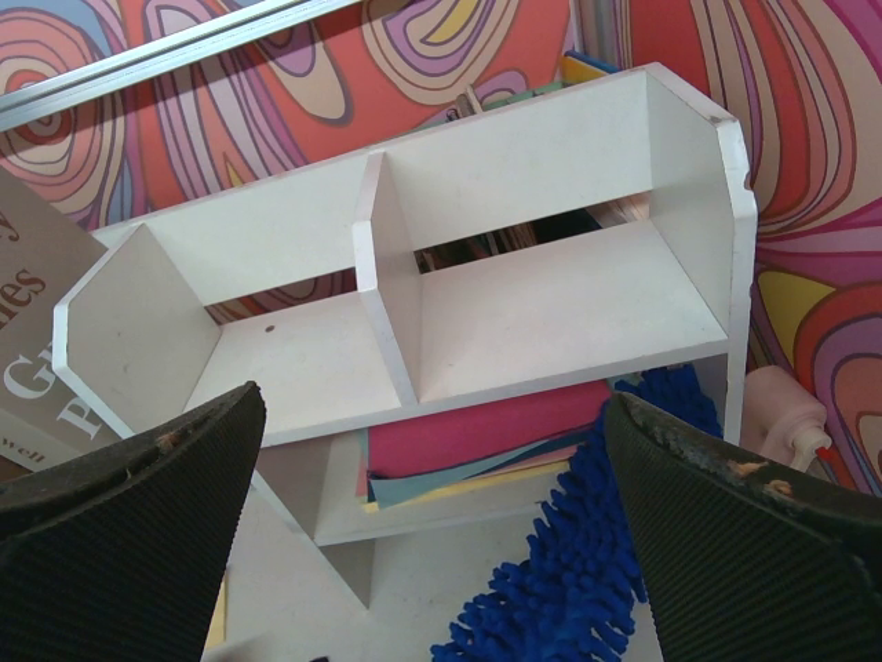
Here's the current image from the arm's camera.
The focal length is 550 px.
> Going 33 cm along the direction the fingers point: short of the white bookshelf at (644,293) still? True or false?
false
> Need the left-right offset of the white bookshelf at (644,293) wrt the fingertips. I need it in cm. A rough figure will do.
13 cm right
